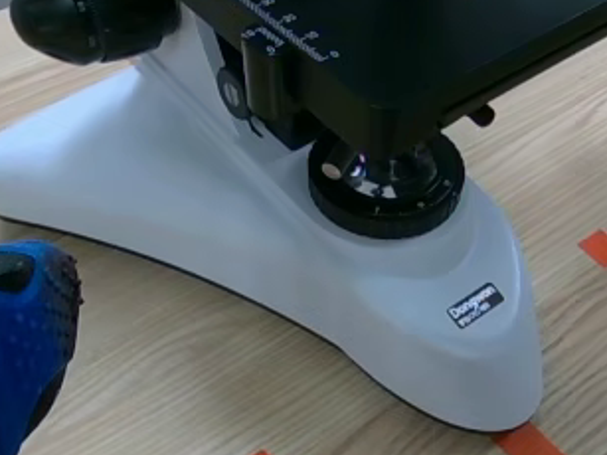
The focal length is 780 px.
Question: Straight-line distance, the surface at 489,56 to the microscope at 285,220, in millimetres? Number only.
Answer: 138

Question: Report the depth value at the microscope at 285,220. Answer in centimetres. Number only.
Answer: 32.9

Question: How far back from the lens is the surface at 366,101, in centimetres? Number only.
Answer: 20.0

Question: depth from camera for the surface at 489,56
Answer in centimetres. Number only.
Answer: 21.1

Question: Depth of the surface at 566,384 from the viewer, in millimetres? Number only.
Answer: 344

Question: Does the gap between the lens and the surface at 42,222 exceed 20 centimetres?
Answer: yes

